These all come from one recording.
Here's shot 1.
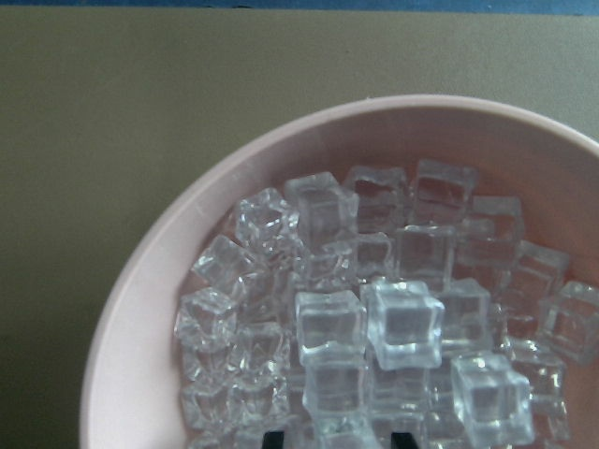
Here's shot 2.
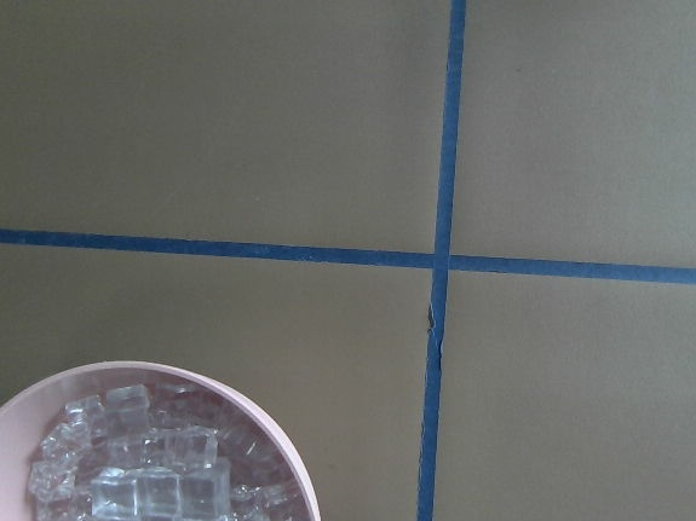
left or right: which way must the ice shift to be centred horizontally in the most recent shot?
right
